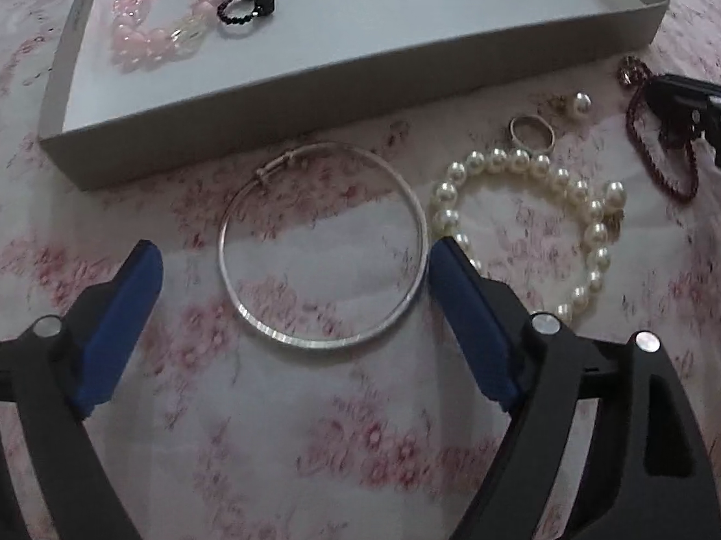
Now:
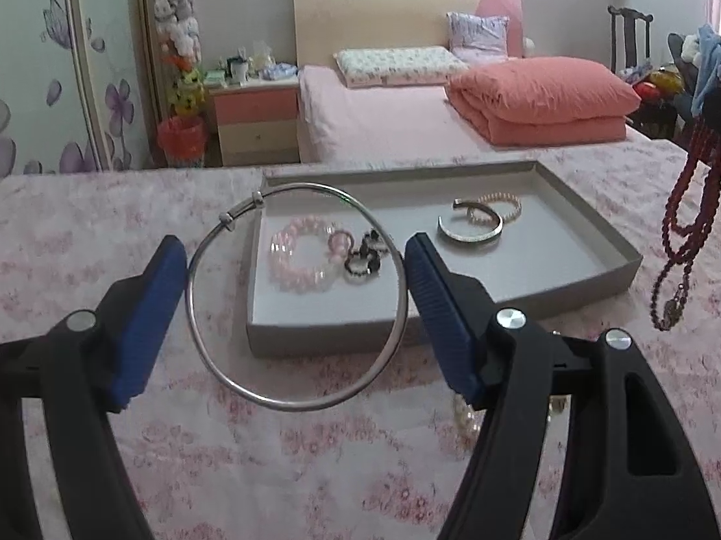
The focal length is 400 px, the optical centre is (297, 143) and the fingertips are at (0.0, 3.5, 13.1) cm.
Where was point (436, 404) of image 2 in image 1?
[404, 233]
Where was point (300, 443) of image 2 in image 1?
[164, 350]
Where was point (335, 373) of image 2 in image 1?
[213, 196]
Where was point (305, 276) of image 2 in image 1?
[159, 41]
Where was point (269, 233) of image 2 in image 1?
[110, 0]
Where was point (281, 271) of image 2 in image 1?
[125, 45]
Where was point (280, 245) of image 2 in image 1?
[127, 11]
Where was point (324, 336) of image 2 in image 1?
[184, 123]
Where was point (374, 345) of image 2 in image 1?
[272, 130]
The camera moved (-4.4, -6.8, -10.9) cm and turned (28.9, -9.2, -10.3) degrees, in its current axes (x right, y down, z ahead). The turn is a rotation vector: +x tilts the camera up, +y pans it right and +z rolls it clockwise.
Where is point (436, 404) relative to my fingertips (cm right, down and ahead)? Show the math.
Match in image 1: (404, 233)
Lens distortion: too large to triangulate
Estimated depth ≈ 19.6 cm
Right of the camera ≈ 8.6 cm
Down from the camera ≈ 16.1 cm
From the fingertips = (right, down, depth) − fingertips = (8.6, 16.1, 19.6) − (0.0, 3.5, 13.1) = (8.6, 12.6, 6.5) cm
Would the fingertips close on that exact spot? no
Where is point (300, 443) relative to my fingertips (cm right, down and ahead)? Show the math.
Match in image 1: (164, 350)
Lens distortion: too large to triangulate
Estimated depth ≈ 18.1 cm
Right of the camera ≈ 0.2 cm
Down from the camera ≈ 17.2 cm
From the fingertips = (right, down, depth) − fingertips = (0.2, 17.2, 18.1) − (0.0, 3.5, 13.1) = (0.2, 13.7, 5.0) cm
Would the fingertips close on that exact spot? no
